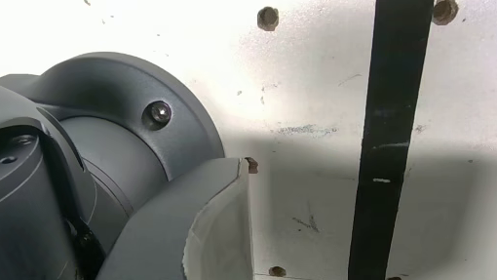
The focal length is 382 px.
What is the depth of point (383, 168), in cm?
17.3
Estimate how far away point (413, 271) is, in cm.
20.1
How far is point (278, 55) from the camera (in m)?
0.155
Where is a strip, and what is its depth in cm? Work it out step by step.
Pixel: (385, 138)
Edge pixels: (363, 127), (410, 136)
Size in the image = √((410 − 363)² + (136 − 127)²) = 48 px
Physical size ≈ 2.0 cm
Depth = focal length × physical size / size in the image = 382 × 2.0 / 48 = 15.9 cm
